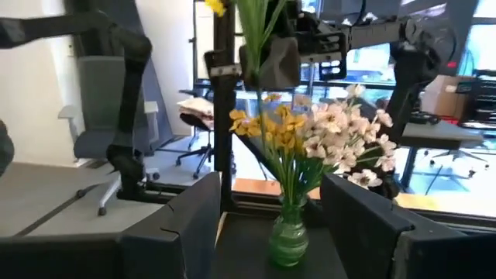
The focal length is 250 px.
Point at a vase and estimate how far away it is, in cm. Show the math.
Pixel: (288, 241)
Endpoints: (272, 231), (306, 231)
Size in pixels = 306 - 272 = 34 px
Real size ≈ 6.1 cm
Distance = focal length · real size / size in pixels = 250 · 6.1 / 34 = 44.9 cm
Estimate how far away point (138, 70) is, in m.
0.562
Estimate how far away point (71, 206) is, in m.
1.992
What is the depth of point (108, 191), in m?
2.078
